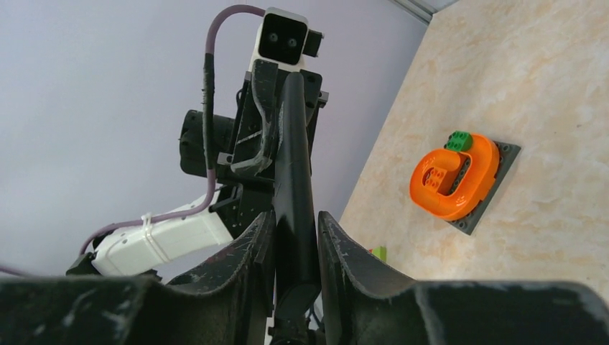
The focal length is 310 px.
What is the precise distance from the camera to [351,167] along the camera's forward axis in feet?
2.71

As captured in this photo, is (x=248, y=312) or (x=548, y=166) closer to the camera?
(x=248, y=312)

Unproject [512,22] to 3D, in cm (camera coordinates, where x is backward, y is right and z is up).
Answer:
(-49.0, 33.2, 24.2)

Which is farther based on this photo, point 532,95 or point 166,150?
point 166,150

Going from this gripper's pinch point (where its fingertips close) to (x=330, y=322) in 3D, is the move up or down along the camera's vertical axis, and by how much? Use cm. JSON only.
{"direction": "down", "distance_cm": 2.5}

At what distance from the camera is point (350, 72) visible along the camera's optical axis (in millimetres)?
790

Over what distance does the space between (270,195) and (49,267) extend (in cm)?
66.8

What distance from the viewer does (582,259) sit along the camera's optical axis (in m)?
0.28

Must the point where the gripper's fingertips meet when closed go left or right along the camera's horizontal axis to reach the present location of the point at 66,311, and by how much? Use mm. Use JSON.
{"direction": "left", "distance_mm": 20}

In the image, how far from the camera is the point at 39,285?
3.3 cm

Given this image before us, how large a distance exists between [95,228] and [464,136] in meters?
0.78

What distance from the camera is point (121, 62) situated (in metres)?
0.67

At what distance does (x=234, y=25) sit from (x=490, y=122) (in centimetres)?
57.1

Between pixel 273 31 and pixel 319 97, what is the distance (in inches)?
2.86

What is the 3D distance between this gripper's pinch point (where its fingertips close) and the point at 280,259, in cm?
2.9

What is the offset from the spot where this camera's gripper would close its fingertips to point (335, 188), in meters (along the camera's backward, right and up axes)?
(-0.677, 0.084, -0.017)

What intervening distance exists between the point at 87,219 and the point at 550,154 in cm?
85.8

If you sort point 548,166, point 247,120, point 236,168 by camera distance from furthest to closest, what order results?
point 548,166 > point 247,120 > point 236,168

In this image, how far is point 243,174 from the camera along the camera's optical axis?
0.25 metres

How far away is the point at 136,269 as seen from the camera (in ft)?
1.31

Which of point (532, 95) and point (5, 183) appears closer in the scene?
point (532, 95)

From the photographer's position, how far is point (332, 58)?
2.543 ft

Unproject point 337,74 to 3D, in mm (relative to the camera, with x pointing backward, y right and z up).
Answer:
(-784, 82, 253)

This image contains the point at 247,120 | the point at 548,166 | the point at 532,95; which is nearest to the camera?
the point at 247,120

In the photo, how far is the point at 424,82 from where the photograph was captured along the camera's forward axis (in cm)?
67.2

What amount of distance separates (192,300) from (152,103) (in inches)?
29.62

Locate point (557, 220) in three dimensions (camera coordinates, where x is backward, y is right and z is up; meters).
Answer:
(-0.313, 0.258, -0.047)
